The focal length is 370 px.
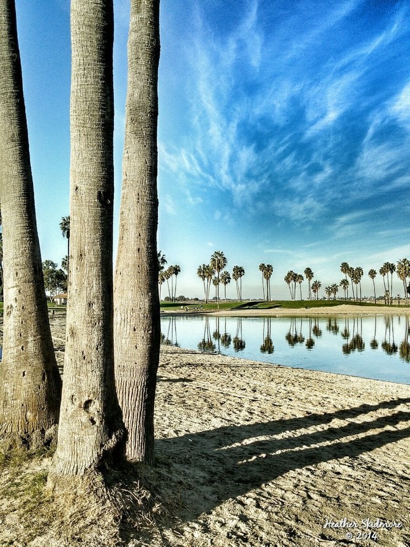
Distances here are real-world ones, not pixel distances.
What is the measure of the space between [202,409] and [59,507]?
517 cm

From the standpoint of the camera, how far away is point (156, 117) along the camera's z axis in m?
4.59

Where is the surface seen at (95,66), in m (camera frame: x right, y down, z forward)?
(-1.09, -2.06, 3.71)

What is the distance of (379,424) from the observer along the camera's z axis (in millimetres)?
7980

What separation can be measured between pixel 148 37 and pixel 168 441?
5719mm

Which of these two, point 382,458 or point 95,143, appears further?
point 382,458

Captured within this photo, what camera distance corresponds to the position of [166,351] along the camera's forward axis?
19.7m

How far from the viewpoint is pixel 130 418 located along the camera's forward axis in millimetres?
4305

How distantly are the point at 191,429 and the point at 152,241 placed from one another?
3.96 meters

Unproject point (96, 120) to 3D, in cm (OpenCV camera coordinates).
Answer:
(-107, -151, 368)

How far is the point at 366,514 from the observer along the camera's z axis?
160 inches

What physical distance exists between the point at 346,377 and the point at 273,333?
21197 mm

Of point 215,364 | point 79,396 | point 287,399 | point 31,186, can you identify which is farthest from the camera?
point 215,364

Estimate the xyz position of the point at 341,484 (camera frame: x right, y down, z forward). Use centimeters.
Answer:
(175, 271, 477)

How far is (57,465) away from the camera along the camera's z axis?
11.5 ft

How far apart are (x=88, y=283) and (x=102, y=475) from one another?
178cm

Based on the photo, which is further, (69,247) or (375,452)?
(375,452)

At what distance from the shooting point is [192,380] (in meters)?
11.7

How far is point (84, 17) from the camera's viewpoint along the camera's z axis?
3.73 metres

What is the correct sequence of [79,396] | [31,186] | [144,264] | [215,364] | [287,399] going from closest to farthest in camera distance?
[79,396] → [144,264] → [31,186] → [287,399] → [215,364]

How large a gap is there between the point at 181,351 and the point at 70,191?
686 inches

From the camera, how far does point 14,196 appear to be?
16.4 feet

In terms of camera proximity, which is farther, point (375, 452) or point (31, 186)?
point (375, 452)
